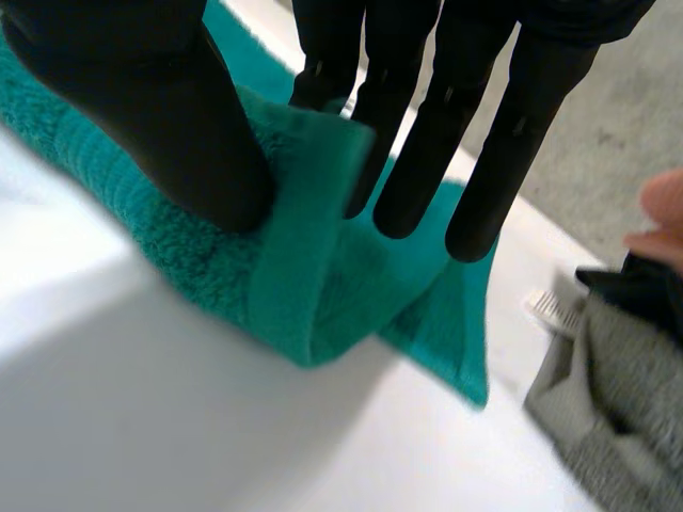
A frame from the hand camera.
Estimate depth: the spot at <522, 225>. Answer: 40.2 cm.
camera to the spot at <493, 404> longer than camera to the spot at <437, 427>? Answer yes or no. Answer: Yes.
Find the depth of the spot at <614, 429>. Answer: 16.6 cm.
